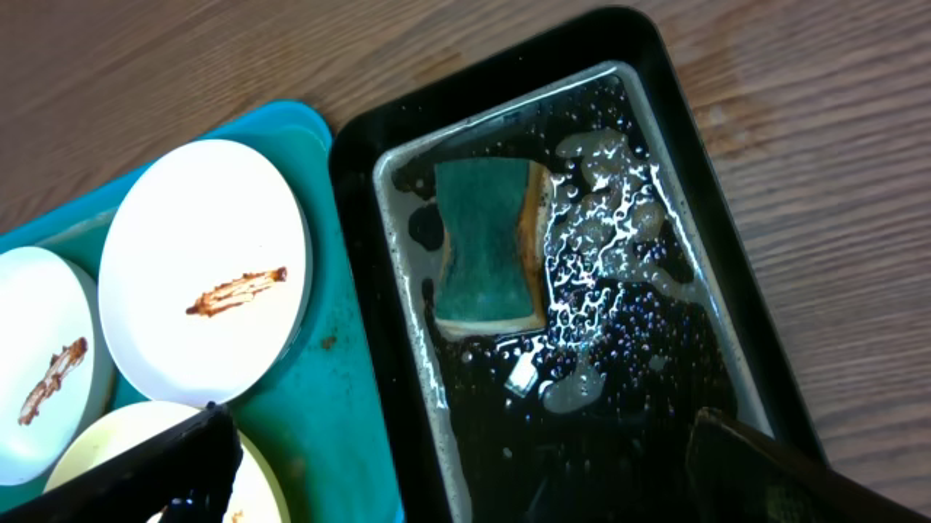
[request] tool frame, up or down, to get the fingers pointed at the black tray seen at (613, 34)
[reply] up
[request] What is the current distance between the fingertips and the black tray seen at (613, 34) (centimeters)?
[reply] 22.3
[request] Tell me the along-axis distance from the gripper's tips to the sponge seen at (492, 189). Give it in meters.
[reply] 0.169
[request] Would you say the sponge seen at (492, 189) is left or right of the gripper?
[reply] right
